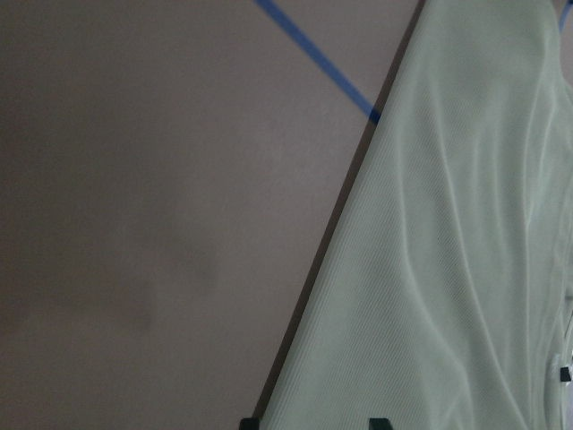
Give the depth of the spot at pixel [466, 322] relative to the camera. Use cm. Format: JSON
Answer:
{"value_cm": 32.7}
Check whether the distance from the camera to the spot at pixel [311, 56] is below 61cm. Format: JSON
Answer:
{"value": true}
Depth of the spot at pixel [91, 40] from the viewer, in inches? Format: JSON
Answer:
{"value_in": 7.0}
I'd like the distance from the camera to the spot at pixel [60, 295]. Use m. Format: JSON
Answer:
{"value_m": 0.171}
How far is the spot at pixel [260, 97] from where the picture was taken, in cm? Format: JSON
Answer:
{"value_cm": 22.6}
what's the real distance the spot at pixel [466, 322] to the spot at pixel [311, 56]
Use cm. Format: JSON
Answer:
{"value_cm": 23.2}
